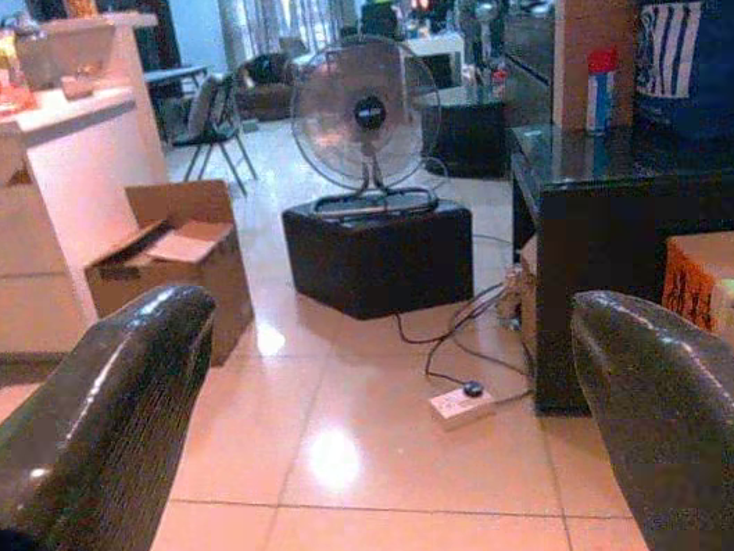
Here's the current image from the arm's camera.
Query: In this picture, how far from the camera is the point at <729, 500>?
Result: 6.4 centimetres
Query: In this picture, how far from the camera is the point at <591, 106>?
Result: 118.0 centimetres
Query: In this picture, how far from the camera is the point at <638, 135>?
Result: 113.0 centimetres
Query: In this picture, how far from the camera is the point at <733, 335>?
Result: 67.7 centimetres
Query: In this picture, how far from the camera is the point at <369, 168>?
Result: 152.8 centimetres
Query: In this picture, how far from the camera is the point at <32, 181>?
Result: 122.7 centimetres
